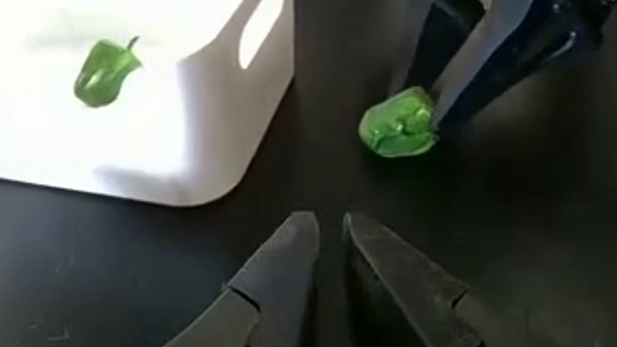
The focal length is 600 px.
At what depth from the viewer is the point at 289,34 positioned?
0.30 metres

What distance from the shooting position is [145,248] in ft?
0.82

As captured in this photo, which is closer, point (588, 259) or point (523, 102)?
point (588, 259)

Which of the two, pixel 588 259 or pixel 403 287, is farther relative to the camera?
pixel 588 259

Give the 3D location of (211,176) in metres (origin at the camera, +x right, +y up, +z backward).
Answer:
(-0.041, -0.001, -0.252)

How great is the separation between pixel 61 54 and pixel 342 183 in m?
0.20

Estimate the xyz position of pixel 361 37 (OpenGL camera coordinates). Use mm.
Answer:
(31, 80, -350)

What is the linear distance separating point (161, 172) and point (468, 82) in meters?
0.13

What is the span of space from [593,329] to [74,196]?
0.721 ft

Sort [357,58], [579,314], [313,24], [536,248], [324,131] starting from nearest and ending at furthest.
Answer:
[579,314], [536,248], [324,131], [357,58], [313,24]

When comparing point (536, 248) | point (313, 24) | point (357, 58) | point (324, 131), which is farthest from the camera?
point (313, 24)

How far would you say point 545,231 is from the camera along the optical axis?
0.777ft

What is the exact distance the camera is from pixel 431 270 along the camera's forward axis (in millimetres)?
83

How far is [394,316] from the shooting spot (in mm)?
73

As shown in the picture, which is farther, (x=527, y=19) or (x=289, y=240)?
(x=527, y=19)

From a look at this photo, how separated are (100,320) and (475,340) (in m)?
0.19

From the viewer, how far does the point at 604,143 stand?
0.27 metres

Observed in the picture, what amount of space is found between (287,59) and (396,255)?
0.23 meters

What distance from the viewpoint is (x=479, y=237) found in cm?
23.8

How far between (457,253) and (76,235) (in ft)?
0.52

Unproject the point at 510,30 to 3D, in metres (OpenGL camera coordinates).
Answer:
(0.081, 0.058, -0.240)

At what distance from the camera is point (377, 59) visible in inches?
13.08

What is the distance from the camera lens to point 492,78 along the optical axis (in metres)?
0.26
